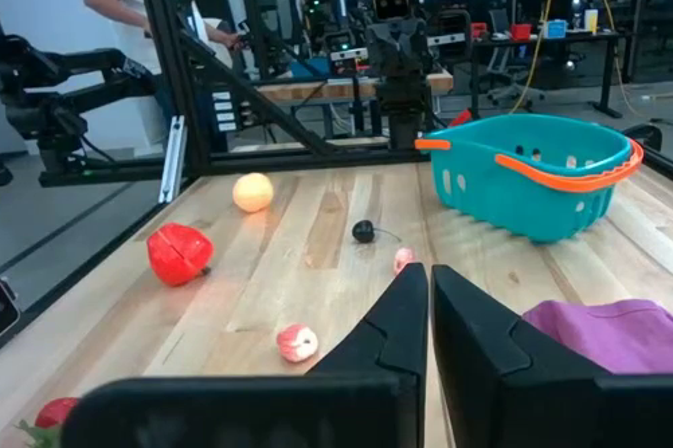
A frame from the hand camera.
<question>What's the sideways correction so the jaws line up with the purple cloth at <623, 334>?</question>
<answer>15.3 centimetres right or so.</answer>
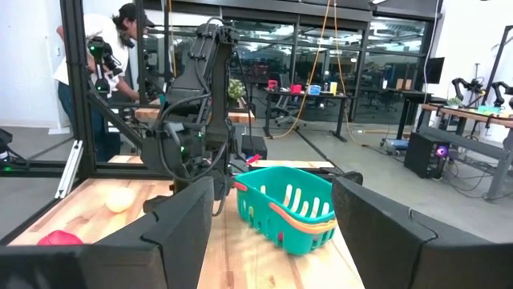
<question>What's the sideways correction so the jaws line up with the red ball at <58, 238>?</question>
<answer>31.2 centimetres left or so.</answer>
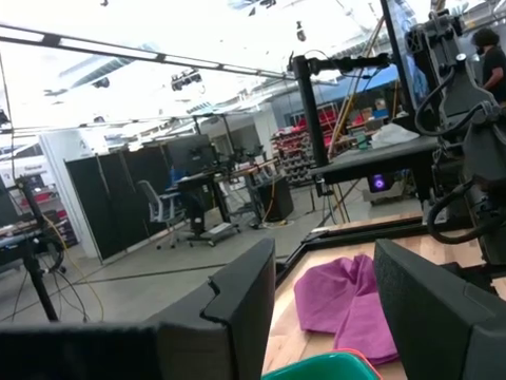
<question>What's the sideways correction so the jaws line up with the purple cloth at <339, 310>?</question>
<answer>5.5 centimetres right or so.</answer>
